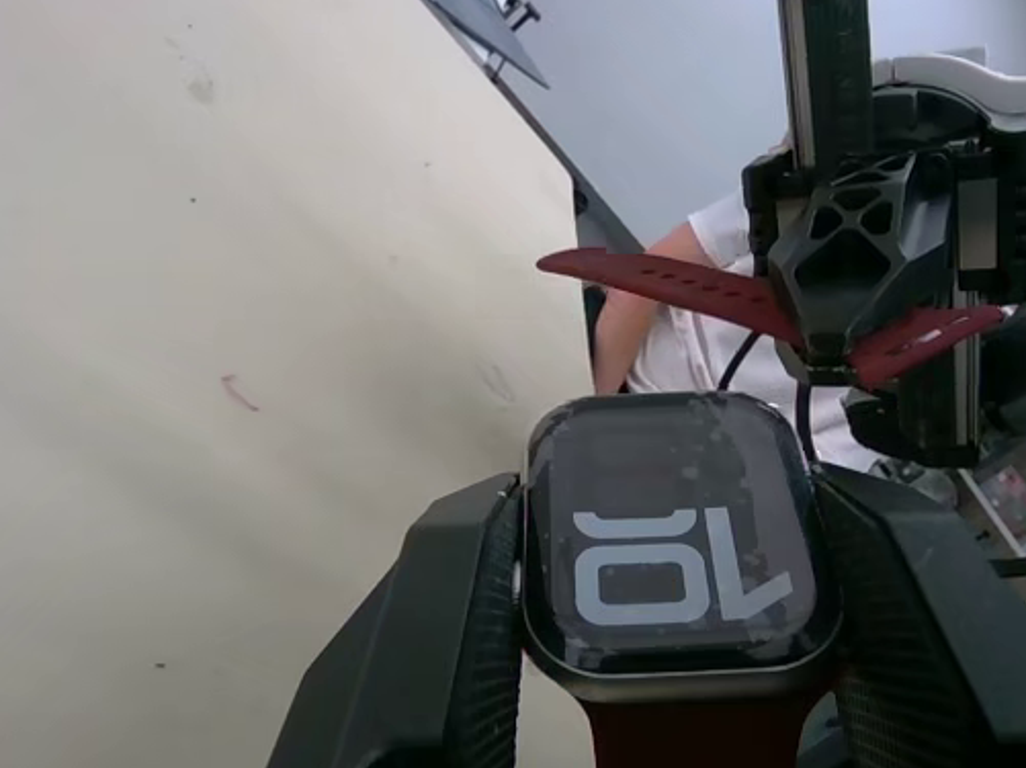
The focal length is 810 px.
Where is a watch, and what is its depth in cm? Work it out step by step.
Location: (680, 601)
Endpoints: (529, 651), (834, 651)
Span in the image = 834 - 529 = 305 px
Actual span ≈ 3.1 cm
Depth = focal length * actual span / span in the image = 810 * 3.1 / 305 = 8.2 cm
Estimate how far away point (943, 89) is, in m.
0.170
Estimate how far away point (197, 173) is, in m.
0.211
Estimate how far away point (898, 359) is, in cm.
12.0
